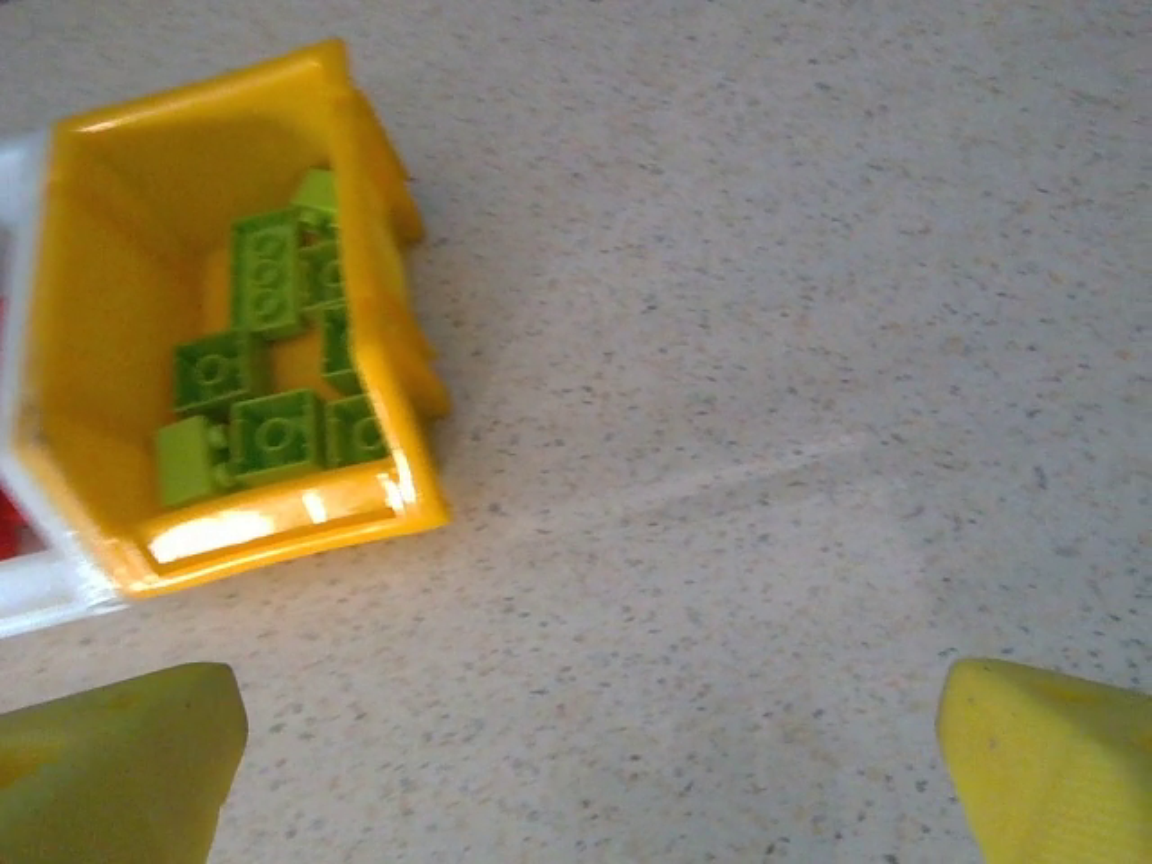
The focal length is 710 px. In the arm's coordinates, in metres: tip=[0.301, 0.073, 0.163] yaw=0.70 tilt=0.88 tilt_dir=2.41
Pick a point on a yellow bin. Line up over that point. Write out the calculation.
Yellow bin: pixel (110, 306)
Spot straight below the gripper: (666, 728)
Offset right in the image ≈ -0.200 m
Offset up in the image ≈ 0.152 m
Image right, in the arm's axes = (cos(yaw), sin(yaw)) = (cos(0.70), sin(0.70)) = (0.765, 0.644)
Image up, in the arm's axes = (-sin(yaw), cos(yaw)) = (-0.644, 0.765)
Move = offset right · image right + offset up · image up = -0.200 · (0.765, 0.644) + 0.152 · (-0.644, 0.765) = (-0.251, -0.013) m
Target = tip + move = (0.301, 0.073) + (-0.251, -0.013) = (0.050, 0.060) m
Length of the move = √((-0.251)² + (-0.013)²) = 0.251 m
Lined up already (within 0.02 m)? 0.251 ≥ 0.02, so no
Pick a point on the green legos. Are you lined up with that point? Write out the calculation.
Green legos: pixel (276, 440)
Spot straight below the gripper: (666, 728)
Offset right in the image ≈ -0.139 m
Offset up in the image ≈ 0.103 m
Image right, in the arm's axes = (cos(yaw), sin(yaw)) = (cos(0.70), sin(0.70)) = (0.765, 0.644)
Image up, in the arm's axes = (-sin(yaw), cos(yaw)) = (-0.644, 0.765)
Move = offset right · image right + offset up · image up = -0.139 · (0.765, 0.644) + 0.103 · (-0.644, 0.765) = (-0.173, -0.011) m
Target = tip + move = (0.301, 0.073) + (-0.173, -0.011) = (0.128, 0.062) m
Length of the move = √((-0.173)² + (-0.011)²) = 0.173 m
Lined up (within 0.02 m)? 0.173 ≥ 0.02, so no
